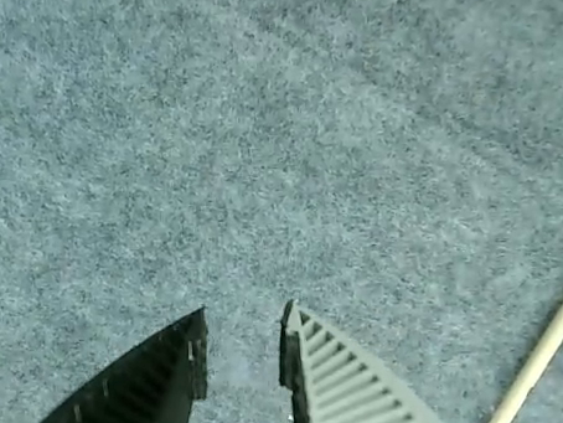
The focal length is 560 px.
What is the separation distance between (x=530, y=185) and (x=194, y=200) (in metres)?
0.11

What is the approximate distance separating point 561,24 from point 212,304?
0.14 metres

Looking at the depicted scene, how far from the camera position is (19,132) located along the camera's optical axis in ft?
0.62

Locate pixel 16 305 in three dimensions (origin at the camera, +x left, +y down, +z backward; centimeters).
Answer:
(9.8, 3.5, -19.9)

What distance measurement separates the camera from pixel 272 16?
0.605 ft

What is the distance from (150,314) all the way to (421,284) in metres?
0.10

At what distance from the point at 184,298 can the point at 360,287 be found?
0.206 ft

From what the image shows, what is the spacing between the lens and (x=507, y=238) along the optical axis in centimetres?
19.4

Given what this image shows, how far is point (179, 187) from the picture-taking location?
0.632 ft

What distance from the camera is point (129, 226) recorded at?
19.5cm

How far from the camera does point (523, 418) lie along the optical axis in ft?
0.67

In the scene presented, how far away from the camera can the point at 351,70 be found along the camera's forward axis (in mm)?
186

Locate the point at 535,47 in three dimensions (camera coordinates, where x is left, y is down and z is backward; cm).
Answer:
(-7.9, -5.1, -18.5)

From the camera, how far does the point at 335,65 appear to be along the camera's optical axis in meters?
0.19
